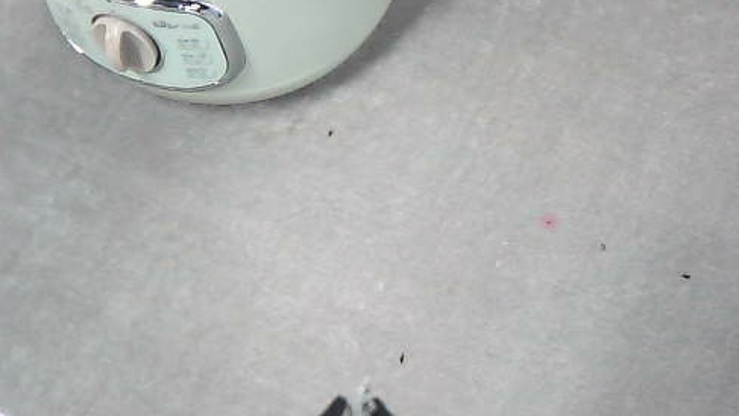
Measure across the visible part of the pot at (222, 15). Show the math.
True size ≈ 20.8 cm
Edge pixels: (49, 11), (386, 11)
Size in pixels = 386 - 49 = 337 px
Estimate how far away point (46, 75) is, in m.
0.491
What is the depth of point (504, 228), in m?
0.444
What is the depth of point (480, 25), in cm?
49.6
